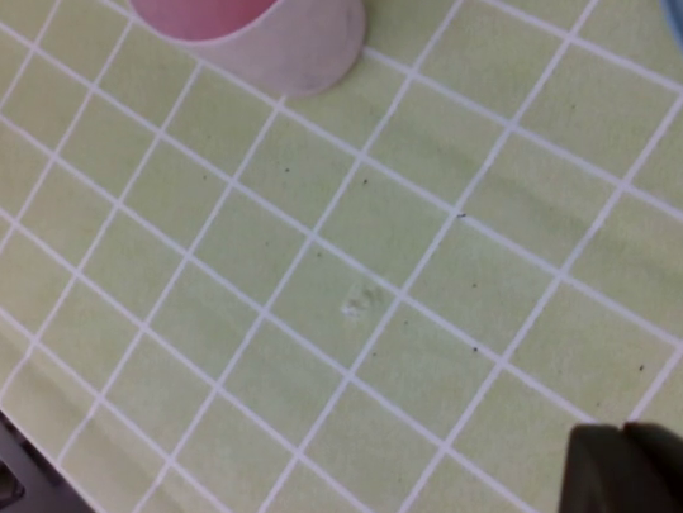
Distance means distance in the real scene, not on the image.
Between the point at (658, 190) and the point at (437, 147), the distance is 8.9 centimeters.
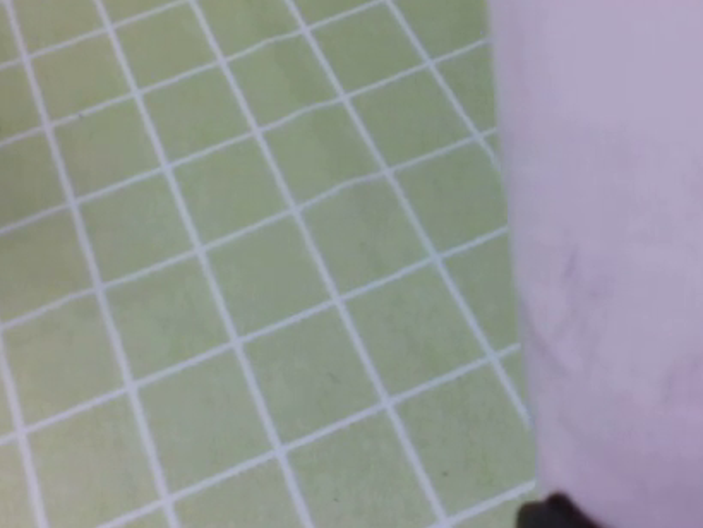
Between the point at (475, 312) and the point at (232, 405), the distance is 9.1 centimeters.
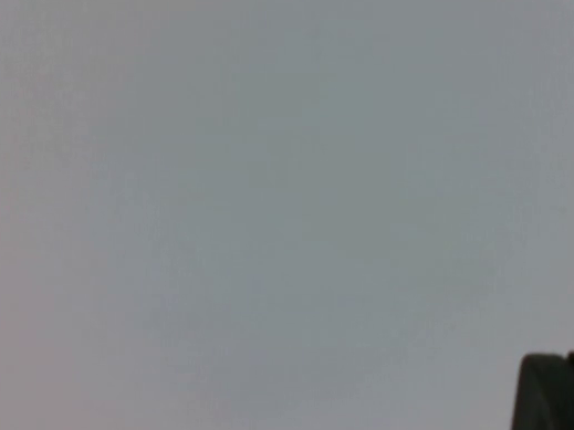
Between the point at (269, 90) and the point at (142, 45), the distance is 8.9 centimeters.
